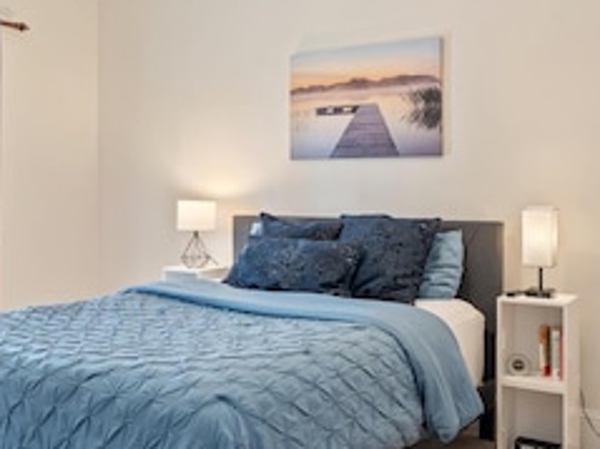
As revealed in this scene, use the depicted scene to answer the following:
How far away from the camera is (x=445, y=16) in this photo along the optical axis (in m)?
3.79

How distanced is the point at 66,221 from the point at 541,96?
3155 millimetres

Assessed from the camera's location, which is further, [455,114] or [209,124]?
[209,124]

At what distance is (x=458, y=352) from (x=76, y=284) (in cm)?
297

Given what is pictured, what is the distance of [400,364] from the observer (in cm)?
268

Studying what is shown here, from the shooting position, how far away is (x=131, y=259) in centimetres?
507

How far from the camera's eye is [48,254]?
4862 mm

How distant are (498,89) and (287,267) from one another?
136 cm

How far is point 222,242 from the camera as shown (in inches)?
183

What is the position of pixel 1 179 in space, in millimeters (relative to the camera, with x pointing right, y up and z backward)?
(-1883, 290, -4529)

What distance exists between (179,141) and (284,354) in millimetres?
2765

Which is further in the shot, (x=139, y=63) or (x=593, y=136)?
(x=139, y=63)

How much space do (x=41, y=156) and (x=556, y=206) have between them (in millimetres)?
3186

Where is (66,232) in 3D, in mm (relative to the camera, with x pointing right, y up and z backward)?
(-1610, -43, -4994)

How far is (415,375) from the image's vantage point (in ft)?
9.00

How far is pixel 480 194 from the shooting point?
12.3 ft

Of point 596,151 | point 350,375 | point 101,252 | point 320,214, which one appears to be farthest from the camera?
point 101,252

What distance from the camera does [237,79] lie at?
14.9 feet

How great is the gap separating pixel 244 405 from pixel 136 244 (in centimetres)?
326

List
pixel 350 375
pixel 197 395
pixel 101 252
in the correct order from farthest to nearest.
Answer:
pixel 101 252, pixel 350 375, pixel 197 395

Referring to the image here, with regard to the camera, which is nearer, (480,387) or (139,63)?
(480,387)

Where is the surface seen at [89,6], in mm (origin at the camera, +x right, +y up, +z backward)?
(-1511, 1562, -5102)

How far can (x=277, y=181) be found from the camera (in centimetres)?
440
